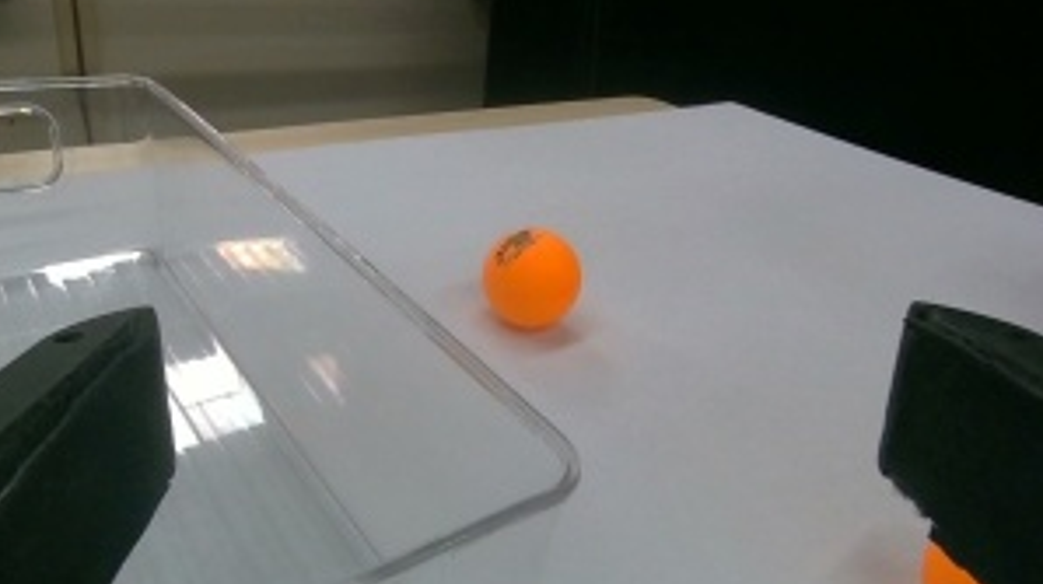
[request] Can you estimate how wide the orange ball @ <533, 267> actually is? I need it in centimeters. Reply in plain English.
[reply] About 3.7 cm.
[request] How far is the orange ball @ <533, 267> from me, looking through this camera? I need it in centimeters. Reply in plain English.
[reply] 29.3 cm.
